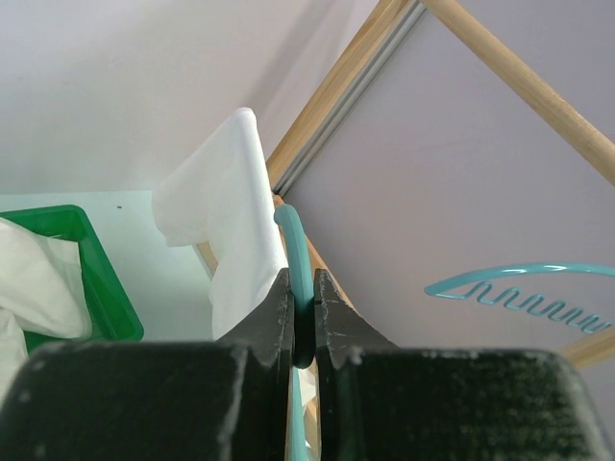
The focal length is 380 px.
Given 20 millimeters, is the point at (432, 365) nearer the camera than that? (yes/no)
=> No
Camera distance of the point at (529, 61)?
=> 608 millimeters
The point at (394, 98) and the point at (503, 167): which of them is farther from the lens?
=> The point at (394, 98)
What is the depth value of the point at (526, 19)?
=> 605 millimeters
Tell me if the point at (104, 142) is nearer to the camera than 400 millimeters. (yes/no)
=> No
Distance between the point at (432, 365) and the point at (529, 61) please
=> 733 millimeters
